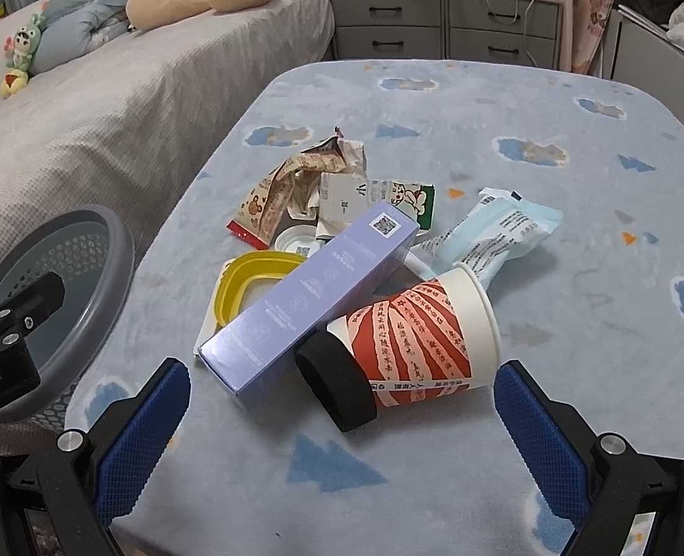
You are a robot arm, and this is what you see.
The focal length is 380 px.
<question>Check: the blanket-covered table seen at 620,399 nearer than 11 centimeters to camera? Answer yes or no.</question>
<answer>No.</answer>
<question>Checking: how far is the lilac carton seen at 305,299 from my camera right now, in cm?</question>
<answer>20.0</answer>
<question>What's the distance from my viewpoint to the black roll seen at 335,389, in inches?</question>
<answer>6.9</answer>
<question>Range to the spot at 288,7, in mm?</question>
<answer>951</answer>
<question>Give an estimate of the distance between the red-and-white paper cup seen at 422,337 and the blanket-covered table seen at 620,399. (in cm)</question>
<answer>15.1</answer>
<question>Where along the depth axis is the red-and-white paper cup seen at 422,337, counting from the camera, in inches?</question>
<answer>6.9</answer>
